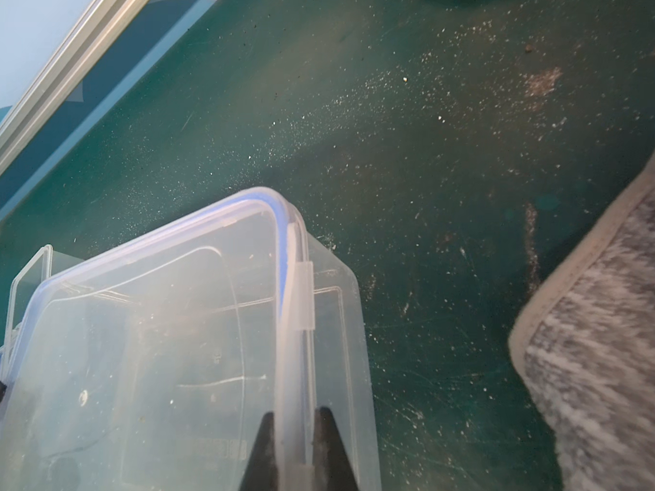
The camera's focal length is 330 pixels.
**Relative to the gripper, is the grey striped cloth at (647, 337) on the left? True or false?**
false

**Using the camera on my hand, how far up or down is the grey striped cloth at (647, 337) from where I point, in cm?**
1.8 centimetres up

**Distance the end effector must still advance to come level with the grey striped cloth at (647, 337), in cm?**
1.8 centimetres

